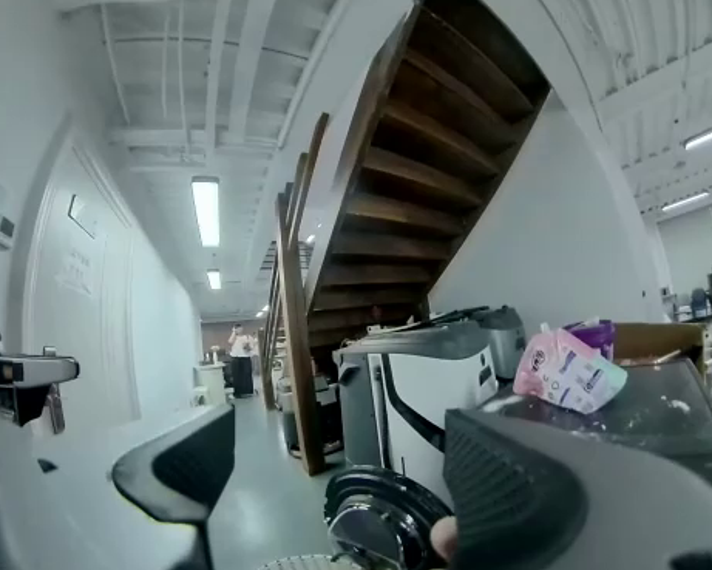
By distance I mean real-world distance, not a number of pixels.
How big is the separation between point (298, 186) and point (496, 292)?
169.1 centimetres

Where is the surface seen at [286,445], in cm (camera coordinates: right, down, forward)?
(-67.6, 160.8, 195.9)

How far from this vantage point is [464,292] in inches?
75.28

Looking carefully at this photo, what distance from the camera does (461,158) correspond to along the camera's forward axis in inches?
53.30

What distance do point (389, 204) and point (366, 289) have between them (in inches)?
32.09

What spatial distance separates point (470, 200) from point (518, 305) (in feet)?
2.75

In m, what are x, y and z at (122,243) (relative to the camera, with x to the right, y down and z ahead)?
(-1.672, -0.329, 1.213)

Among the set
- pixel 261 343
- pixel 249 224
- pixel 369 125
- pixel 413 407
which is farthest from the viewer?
pixel 261 343

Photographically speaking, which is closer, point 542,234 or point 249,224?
point 542,234

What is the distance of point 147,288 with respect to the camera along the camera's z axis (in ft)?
5.59

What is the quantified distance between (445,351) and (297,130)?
4.742ft

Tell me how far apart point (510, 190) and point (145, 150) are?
2.67 m

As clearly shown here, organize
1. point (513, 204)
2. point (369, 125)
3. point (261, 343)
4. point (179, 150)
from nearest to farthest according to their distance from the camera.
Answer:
point (369, 125) < point (179, 150) < point (513, 204) < point (261, 343)

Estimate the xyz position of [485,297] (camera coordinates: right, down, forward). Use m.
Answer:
(1.037, 0.090, 1.745)

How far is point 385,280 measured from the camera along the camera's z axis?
186.6cm

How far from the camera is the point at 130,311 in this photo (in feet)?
3.94

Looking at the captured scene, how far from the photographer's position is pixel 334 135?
1.30 metres

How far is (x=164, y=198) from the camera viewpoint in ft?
5.89

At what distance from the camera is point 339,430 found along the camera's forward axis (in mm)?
1885

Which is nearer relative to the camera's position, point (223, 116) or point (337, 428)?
point (223, 116)

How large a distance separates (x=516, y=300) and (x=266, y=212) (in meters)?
2.32

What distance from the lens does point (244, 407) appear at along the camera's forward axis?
3.26 metres

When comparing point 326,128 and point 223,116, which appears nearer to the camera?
point 223,116
